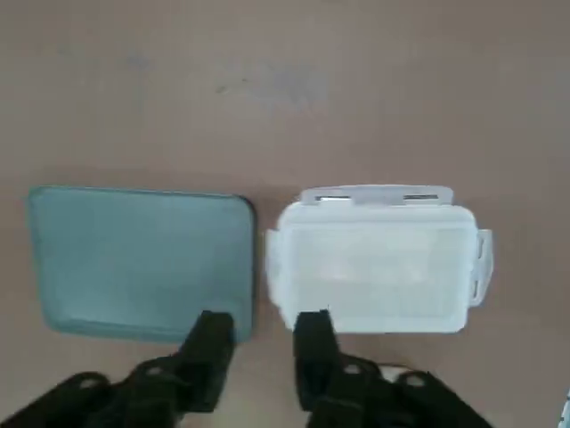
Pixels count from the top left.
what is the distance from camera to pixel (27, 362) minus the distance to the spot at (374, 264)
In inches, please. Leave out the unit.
7.7
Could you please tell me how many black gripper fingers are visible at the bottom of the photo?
There are two black gripper fingers visible.
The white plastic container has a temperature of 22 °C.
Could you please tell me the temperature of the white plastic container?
The white plastic container has a temperature of 22 °C.
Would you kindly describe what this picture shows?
A robot gripper is positioned over a flat surface holding a green-blue rectangular tray and a white rectangular plastic container with clip-style flaps.
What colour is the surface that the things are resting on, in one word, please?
Brown
